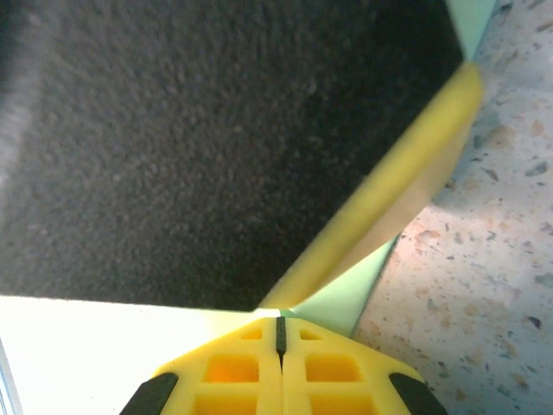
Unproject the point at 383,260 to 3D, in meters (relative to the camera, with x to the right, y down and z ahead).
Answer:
(0.025, 0.012, 0.081)

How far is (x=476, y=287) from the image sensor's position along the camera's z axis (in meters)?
0.069

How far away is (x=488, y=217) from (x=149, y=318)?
13.1cm

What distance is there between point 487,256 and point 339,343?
3.6cm

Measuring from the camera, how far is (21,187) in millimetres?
30

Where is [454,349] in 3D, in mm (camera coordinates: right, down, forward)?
(38, 30, 71)

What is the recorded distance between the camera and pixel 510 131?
0.214 feet

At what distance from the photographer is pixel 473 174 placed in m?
0.069

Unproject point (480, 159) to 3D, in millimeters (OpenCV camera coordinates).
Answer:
(41, -10, 68)

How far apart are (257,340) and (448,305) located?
42 mm

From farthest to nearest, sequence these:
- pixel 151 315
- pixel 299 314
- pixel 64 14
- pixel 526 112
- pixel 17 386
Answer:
pixel 17 386, pixel 151 315, pixel 299 314, pixel 526 112, pixel 64 14

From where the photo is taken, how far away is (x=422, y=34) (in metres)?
0.027

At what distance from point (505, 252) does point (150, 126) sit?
0.069m

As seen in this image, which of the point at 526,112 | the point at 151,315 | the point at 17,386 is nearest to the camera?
the point at 526,112

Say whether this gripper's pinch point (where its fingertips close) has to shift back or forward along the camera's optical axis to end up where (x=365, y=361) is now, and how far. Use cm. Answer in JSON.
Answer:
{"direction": "back", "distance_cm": 2.7}

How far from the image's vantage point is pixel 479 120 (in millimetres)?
69

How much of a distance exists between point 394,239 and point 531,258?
1.04 inches

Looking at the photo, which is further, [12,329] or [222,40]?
[12,329]

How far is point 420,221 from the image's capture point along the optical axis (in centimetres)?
7.6

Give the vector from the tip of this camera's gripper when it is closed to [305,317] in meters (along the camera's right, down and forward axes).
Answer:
(0.006, -0.005, 0.001)

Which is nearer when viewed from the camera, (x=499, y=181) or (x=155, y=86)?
(x=155, y=86)

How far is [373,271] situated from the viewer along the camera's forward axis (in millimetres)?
82

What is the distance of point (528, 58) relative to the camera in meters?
0.064

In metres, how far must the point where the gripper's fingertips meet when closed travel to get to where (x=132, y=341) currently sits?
0.093

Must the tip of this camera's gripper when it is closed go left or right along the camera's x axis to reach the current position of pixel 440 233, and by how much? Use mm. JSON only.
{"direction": "right", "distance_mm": 34}

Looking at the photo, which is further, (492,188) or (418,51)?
(492,188)
